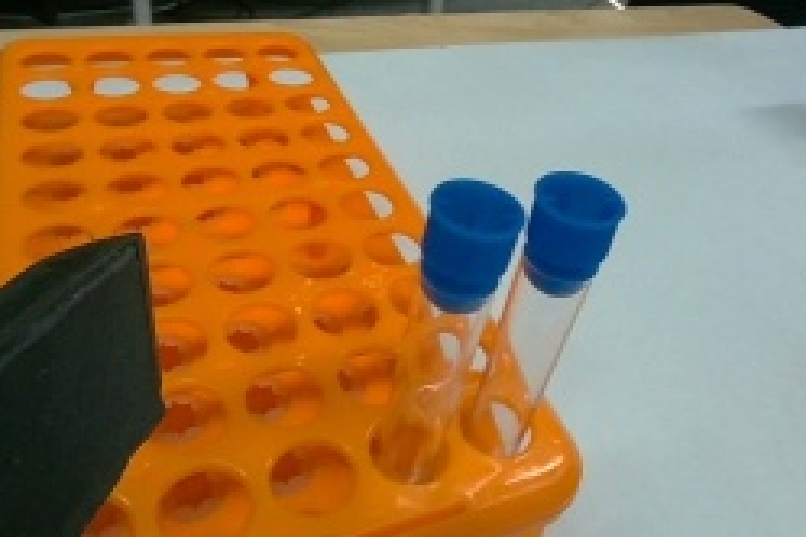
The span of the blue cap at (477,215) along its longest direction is 2.3 centimeters.
